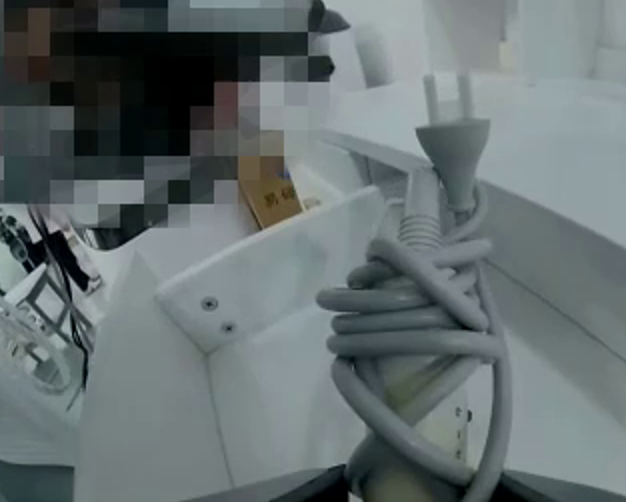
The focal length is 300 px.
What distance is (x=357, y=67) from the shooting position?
1178 mm

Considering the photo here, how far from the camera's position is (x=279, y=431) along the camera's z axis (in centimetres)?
19.8

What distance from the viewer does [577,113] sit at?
23.8cm

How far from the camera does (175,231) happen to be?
40.99 inches

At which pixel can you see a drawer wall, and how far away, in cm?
[259, 303], 28.4 cm

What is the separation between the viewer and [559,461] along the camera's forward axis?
10.6 centimetres

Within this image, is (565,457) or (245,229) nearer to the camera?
(565,457)

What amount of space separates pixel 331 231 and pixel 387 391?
214 millimetres

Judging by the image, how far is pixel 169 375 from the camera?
0.20 m

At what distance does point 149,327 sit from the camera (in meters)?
0.22

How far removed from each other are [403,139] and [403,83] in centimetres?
49.4

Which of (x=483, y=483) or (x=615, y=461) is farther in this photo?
(x=615, y=461)

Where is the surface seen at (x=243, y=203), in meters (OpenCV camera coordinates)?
(-0.232, -0.160, 1.066)

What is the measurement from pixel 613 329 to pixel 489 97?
35.9 centimetres

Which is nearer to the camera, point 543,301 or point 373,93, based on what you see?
point 543,301

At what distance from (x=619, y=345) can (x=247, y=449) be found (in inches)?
11.23

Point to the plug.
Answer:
(455, 147)

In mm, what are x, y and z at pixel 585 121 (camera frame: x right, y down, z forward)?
(239, -143, 211)

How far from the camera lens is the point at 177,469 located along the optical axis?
0.14 m
